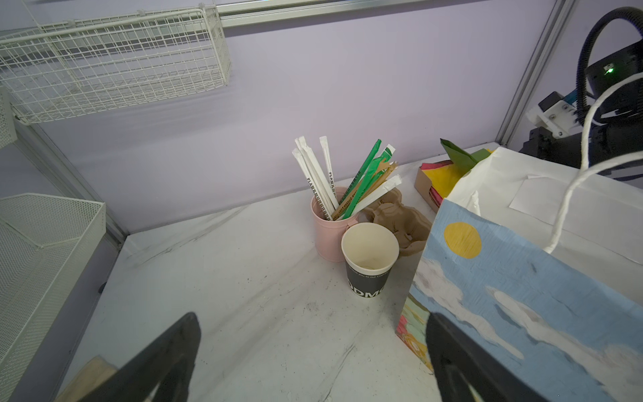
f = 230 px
- How far is the bag at (521, 278) in front of your fingers, counting only the direction they point (inches)?
- In the gripper's forward direction, the gap from the tips to the bag at (521, 278) measures 2.3in.
- Operator check: the bag at (521, 278) left or right of TCP?
- With respect to the fingers, the bag at (521, 278) is located on the right.
